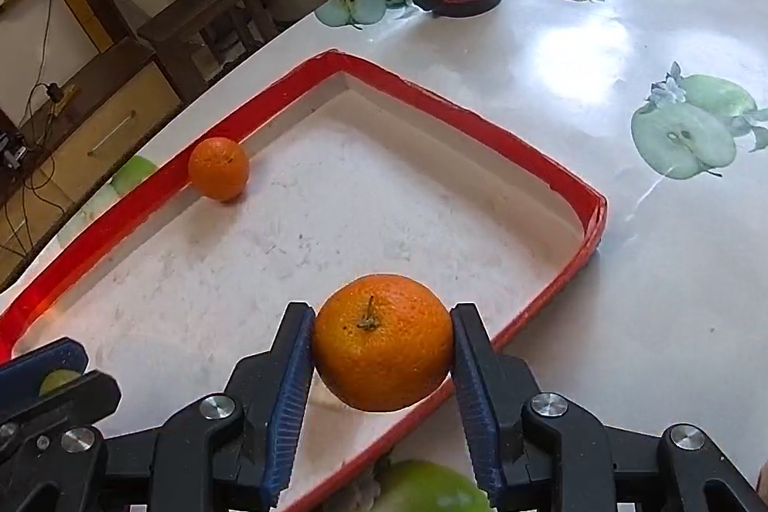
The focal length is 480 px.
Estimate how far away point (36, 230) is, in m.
1.42
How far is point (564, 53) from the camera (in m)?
0.28
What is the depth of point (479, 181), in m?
0.23
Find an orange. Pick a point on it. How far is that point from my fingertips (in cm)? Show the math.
Where the fingertips would meet: pixel (382, 325), depth ≈ 12.9 cm
Orange: pixel (380, 339), depth ≈ 10.5 cm
Forward = object depth − fingertip depth = 10.5 − 12.9 = -2.4 cm
Right of the fingertips ≈ -0.1 cm
Down from the fingertips ≈ -0.3 cm
Total distance = √(forward² + right² + down²) = √((-2.4)² + (-0.1)² + (-0.3)²) = 2.4 cm
